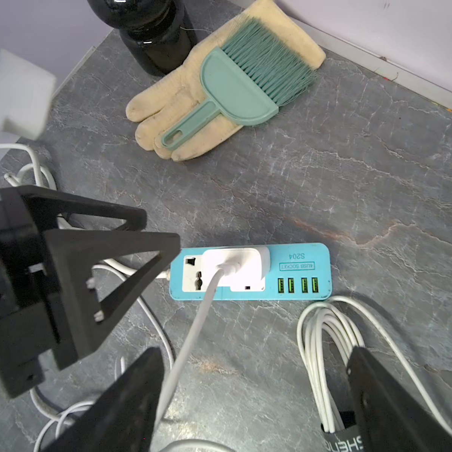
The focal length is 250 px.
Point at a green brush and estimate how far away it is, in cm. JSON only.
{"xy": [254, 74], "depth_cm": 30.4}
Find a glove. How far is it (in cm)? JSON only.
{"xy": [159, 107], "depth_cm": 33.4}
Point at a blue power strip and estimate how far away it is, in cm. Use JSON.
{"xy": [297, 278], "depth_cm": 23.0}
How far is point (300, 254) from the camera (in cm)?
23.5
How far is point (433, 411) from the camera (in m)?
0.212
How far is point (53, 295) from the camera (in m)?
0.120
